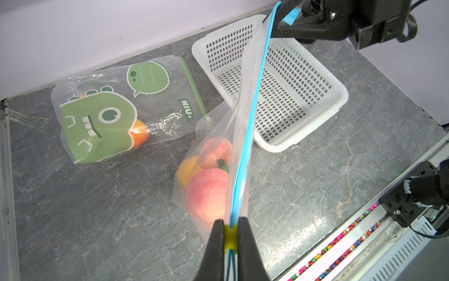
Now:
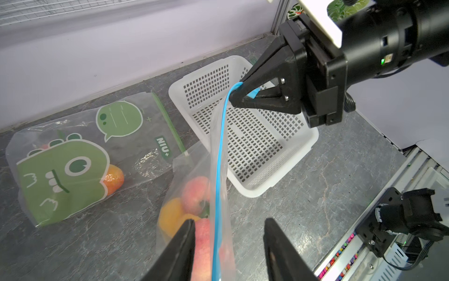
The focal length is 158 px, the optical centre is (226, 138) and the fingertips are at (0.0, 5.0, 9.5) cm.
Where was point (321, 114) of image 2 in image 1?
[378, 21]
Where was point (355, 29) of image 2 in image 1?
out of view
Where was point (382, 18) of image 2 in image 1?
out of view
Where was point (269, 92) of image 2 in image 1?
[309, 19]
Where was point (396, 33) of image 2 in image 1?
out of view
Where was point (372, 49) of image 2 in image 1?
out of view
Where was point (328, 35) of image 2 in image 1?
out of view
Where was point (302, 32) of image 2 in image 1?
out of view
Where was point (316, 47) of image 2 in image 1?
out of view
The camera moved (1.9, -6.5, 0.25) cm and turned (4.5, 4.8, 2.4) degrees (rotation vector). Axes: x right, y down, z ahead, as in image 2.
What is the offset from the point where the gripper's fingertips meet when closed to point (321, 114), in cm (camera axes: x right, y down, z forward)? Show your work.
Same point in image 1: (378, 21)
Lens distortion: small
Without the rotation = (378, 21) rotated by (-4.5, -4.8, -2.4) degrees = (344, 41)
Shift in y = 41 - 114 = -73 px
Pixels from centre = 41 - 138 = -97 px
Depth = (focal length * move down - pixels from centre * move ahead) / shift = (158 * (-6.5) - (-97) * 0.25) / (-73) = (-1027 - (-24.25)) / (-73) = -1002.75 / (-73) = 13.7 cm
Right of the camera = (x - centre x) * depth / focal length = (321 - 226) * 13.7 / 158 = 8.2 cm
Down from the camera = (y - centre y) * depth / focal length = (114 - 138) * 13.7 / 158 = -2.1 cm
From the fingertips = (right, down, depth) - fingertips = (8.2, -2.1, 13.7) - (0.0, 5.0, 9.5) = (8.2, -7.1, 4.2) cm
Between the fingers? no
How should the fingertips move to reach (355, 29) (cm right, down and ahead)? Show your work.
Same point in image 1: out of view, so can't triangulate
Estimated depth ~ 12.3 cm
Right of the camera ~ 10.1 cm
Down from the camera ~ -8.0 cm
From the fingertips = (right, down, depth) - fingertips = (10.1, -8.0, 12.3) - (0.0, 5.0, 9.5) = (10.1, -13.0, 2.8) cm
Between the fingers? no
